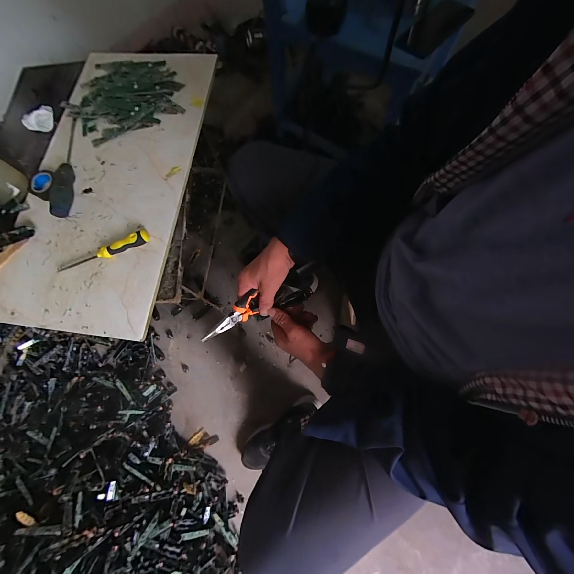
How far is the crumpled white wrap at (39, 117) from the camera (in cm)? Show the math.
Opposite edges: (20, 119), (54, 119)
True size parallel to the image plane ≈ 7.0 cm
Apparent size = 54 - 20 = 34 px
Focal length ≈ 250 px
Distance from the camera = focal length · true size / apparent size = 250 · 7.0 / 34 = 51.5 cm
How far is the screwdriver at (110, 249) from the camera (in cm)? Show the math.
Opposite edges: (59, 272), (147, 231)
True size parallel to the image plane ≈ 16.0 cm
Apparent size = √((147 - 59)² + (272 - 231)²) = 97 px
Distance from the camera = focal length · true size / apparent size = 250 · 16.0 / 97 = 41.2 cm
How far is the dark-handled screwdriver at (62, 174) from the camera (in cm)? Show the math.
Opposite edges: (72, 117), (65, 218)
True size parallel to the image plane ≈ 18.9 cm
Apparent size = √((72 - 65)² + (218 - 117)²) = 101 px
Distance from the camera = focal length · true size / apparent size = 250 · 18.9 / 101 = 46.8 cm
